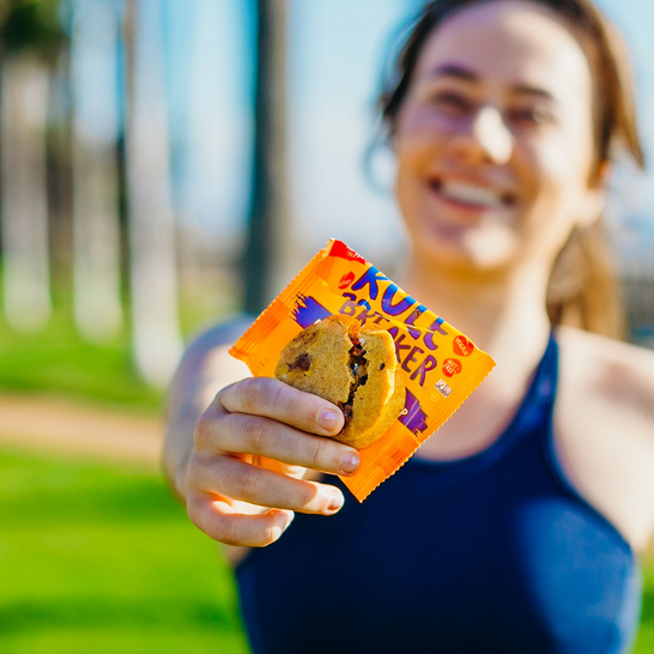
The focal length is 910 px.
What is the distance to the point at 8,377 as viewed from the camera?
46.0 feet

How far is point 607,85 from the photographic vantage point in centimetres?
193

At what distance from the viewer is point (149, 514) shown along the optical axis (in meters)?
7.25

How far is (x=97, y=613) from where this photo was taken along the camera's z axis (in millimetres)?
5252

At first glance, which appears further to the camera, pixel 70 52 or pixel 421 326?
pixel 70 52

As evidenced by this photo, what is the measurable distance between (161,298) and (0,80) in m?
12.4

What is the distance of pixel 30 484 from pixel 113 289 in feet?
71.9

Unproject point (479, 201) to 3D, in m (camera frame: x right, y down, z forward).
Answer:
(0.27, -0.22, 1.66)

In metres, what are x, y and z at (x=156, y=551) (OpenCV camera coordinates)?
(-1.20, 1.58, 6.34)

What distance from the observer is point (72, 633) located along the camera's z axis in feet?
16.4

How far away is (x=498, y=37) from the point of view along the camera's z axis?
67.8 inches

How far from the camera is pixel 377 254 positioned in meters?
21.8

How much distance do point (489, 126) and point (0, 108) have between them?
81.8 feet

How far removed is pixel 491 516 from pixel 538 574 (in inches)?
4.8

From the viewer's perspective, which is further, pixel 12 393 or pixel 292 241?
pixel 12 393

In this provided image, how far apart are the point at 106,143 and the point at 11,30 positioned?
675cm

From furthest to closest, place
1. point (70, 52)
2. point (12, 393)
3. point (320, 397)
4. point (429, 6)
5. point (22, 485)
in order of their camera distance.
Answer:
point (70, 52) > point (12, 393) > point (22, 485) > point (429, 6) > point (320, 397)

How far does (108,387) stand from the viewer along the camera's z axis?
13.2 metres

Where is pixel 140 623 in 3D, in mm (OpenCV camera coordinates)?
(-1067, 1700, 5147)

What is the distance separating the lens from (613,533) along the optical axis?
1647 millimetres

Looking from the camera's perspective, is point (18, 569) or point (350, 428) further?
point (18, 569)

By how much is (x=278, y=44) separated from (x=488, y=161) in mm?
4913

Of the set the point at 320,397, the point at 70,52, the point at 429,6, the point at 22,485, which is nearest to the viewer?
the point at 320,397
